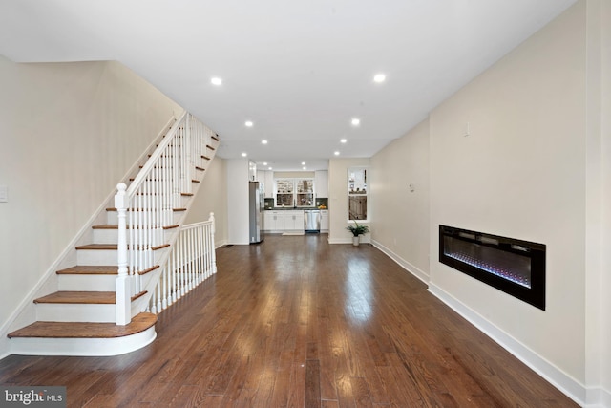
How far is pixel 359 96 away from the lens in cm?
285

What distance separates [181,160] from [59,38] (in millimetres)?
1723

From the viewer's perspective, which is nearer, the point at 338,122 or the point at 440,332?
the point at 440,332

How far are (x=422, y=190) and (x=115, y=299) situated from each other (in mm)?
3932

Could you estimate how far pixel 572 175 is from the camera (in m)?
1.57

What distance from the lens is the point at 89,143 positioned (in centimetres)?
281

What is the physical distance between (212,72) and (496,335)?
3.45 meters

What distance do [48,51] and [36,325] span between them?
224 centimetres

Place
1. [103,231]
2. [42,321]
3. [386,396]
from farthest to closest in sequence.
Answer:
[103,231], [42,321], [386,396]

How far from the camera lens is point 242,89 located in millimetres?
2682

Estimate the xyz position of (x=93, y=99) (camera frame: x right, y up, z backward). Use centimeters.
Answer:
(-239, 117, -285)

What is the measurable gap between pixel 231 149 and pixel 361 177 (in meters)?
3.73

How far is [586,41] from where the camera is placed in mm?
1500

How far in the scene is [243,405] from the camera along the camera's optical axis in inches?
59.2

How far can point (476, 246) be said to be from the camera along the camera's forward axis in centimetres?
249

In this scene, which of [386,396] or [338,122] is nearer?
[386,396]

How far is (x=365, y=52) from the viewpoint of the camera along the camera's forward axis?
6.65 ft

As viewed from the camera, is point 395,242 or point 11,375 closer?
point 11,375

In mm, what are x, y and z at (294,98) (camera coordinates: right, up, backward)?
(-127, 1212, -2920)

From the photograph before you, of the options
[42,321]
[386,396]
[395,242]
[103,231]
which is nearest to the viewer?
[386,396]

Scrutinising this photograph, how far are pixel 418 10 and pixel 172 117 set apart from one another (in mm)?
4453

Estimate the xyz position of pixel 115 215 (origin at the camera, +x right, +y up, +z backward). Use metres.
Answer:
(-2.33, -0.14, -3.09)

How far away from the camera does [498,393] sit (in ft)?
5.24
